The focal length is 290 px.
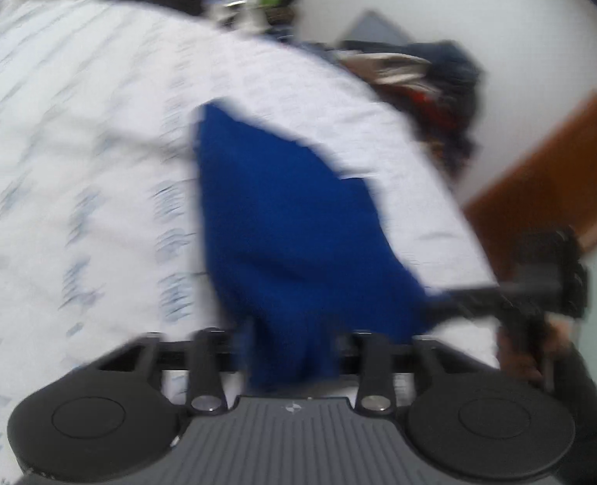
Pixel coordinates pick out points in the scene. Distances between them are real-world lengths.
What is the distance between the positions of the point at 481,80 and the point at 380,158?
186.6cm

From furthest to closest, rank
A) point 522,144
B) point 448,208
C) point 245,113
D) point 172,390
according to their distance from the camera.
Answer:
1. point 522,144
2. point 448,208
3. point 245,113
4. point 172,390

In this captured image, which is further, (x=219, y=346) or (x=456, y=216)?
(x=456, y=216)

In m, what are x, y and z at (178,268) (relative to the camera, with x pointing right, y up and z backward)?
(-0.082, -0.018, -0.186)

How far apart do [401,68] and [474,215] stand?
4.275 feet

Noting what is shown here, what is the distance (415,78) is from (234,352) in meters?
1.977

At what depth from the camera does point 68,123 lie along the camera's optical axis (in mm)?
180

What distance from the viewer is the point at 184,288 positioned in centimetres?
18.0

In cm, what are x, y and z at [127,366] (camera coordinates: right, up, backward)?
(-5.5, -4.0, -7.6)

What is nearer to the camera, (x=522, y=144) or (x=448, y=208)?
(x=448, y=208)

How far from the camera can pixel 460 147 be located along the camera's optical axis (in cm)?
174.1

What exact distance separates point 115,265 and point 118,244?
16 mm

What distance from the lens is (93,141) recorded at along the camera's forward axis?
0.621 feet

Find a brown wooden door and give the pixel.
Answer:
(548, 174)

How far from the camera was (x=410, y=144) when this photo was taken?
0.900m

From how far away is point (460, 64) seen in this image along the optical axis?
4.880 ft

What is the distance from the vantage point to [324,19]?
210.4 cm

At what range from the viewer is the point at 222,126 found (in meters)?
0.268
